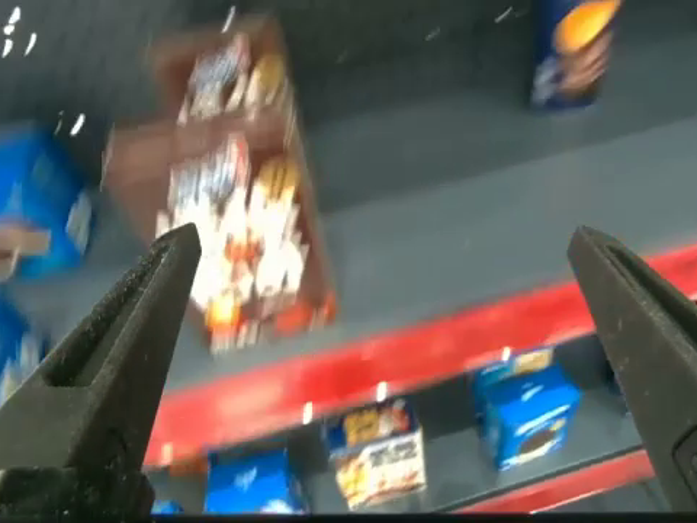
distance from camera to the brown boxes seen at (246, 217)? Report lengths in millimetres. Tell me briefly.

Its depth is about 256 millimeters.

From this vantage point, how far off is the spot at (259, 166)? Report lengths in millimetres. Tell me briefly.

242 millimeters from the camera.

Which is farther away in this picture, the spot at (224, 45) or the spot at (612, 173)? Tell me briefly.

Looks like the spot at (612, 173).

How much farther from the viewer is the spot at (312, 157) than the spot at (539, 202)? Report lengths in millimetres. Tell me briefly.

It's 83 millimeters deeper.

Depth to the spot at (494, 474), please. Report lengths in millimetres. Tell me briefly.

Roughly 598 millimeters.

